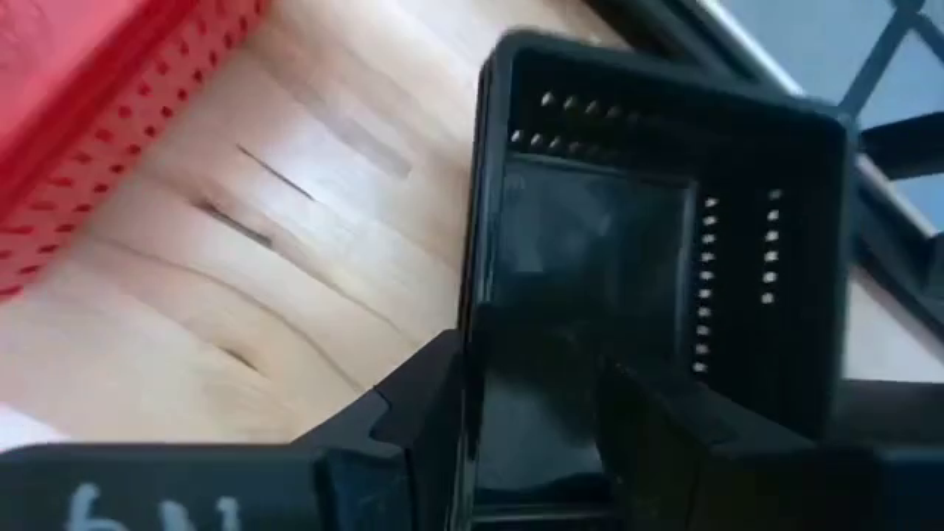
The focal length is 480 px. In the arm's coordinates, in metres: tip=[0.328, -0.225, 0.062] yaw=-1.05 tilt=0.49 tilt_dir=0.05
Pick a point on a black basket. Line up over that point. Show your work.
Black basket: at (665, 221)
Where the gripper would land: (464, 335)
Error right in the picture ≈ 0.065 m
Error up in the picture ≈ 0.040 m
Picture right, in the arm's axes = (cos(yaw), sin(yaw)) = (cos(-1.05), sin(-1.05)) = (0.498, -0.867)
Picture up, in the arm's axes = (-sin(yaw), cos(yaw)) = (0.867, 0.498)
Move = error right × picture right + error up × picture up = 0.065 × (0.498, -0.867) + 0.040 × (0.867, 0.498) = (0.067, -0.036) m
New position = tip + move = (0.328, -0.225) + (0.067, -0.036) = (0.395, -0.261) m
Distance to move = √(0.067² + (-0.036)²) = 0.076 m
Lined up before moving (within 0.02 m)? 0.076 ≥ 0.02, so no
